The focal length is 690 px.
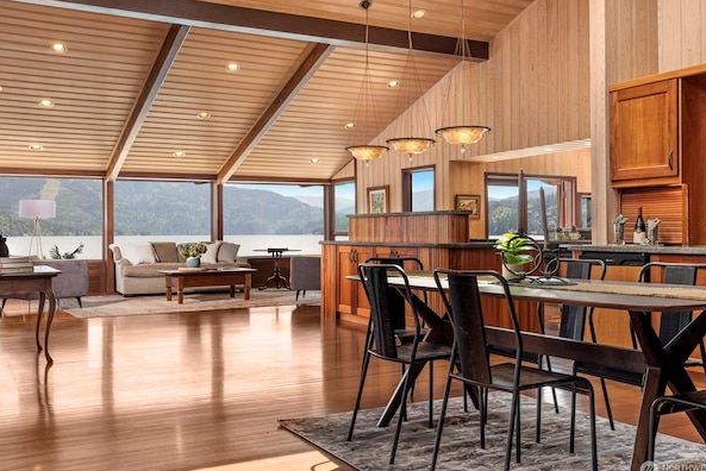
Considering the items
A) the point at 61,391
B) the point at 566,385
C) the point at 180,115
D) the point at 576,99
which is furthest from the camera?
the point at 180,115

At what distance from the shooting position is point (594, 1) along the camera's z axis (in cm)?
578

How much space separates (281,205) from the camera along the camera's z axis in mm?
14569

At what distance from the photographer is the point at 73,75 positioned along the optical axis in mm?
9016

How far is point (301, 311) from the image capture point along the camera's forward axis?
357 inches

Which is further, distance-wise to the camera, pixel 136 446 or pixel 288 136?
pixel 288 136

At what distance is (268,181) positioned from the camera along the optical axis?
1365 cm

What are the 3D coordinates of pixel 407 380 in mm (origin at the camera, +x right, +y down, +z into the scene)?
(262, 692, 3315)

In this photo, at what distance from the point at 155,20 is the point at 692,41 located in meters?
5.50

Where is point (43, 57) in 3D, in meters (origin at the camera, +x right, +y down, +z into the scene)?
(-3.83, -2.20, 8.55)

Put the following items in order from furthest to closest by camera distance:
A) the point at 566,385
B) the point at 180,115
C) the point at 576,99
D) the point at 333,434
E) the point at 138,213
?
1. the point at 138,213
2. the point at 180,115
3. the point at 576,99
4. the point at 333,434
5. the point at 566,385

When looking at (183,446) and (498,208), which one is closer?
(183,446)

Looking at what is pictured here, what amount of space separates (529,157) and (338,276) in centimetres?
487

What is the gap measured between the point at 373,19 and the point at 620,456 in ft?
22.2

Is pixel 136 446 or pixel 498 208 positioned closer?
pixel 136 446

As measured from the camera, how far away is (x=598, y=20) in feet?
18.8

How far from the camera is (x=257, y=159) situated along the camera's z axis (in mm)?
12686

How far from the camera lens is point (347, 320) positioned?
26.2ft

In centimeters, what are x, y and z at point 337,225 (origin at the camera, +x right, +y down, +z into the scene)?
(-32, -21, 1420)

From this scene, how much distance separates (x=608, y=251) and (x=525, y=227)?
6.32m

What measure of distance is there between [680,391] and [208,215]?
11734 millimetres

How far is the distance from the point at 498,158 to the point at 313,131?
10.6 feet

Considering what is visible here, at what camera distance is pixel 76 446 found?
3263 mm
